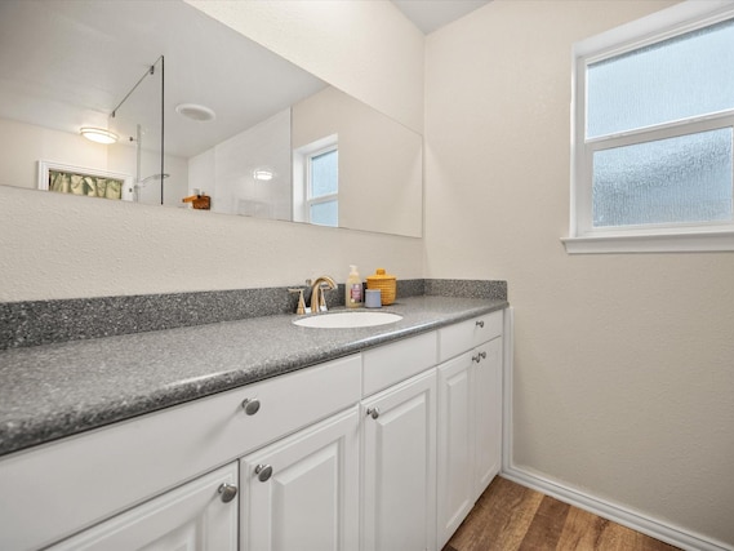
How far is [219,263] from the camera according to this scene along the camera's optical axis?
1167mm

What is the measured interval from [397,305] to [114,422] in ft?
4.14

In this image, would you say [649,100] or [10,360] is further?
[649,100]

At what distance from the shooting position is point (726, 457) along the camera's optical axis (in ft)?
4.09

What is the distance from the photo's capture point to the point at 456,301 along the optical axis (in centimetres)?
175

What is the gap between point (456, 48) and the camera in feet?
6.39

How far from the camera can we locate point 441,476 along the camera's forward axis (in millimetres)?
1204

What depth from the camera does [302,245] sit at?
1.44 m

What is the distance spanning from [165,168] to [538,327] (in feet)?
5.44

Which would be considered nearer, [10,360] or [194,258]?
[10,360]

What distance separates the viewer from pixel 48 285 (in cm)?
84

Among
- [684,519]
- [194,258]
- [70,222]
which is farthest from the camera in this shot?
[684,519]

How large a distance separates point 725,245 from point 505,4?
149cm

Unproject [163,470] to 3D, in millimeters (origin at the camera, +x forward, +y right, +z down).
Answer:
(539, -316, 302)

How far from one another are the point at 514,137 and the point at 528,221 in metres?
0.43

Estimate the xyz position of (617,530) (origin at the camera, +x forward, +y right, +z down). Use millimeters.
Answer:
(1383, 1011, 1031)

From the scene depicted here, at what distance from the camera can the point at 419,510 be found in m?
1.11

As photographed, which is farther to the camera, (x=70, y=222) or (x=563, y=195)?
(x=563, y=195)

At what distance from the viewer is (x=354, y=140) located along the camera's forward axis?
1.68 meters

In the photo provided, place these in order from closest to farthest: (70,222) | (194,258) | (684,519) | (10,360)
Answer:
(10,360)
(70,222)
(194,258)
(684,519)

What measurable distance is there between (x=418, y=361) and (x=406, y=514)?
1.50 ft

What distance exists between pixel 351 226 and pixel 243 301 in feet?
2.17

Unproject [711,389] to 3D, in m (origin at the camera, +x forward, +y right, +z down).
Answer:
(1.27, 1.28, 0.42)
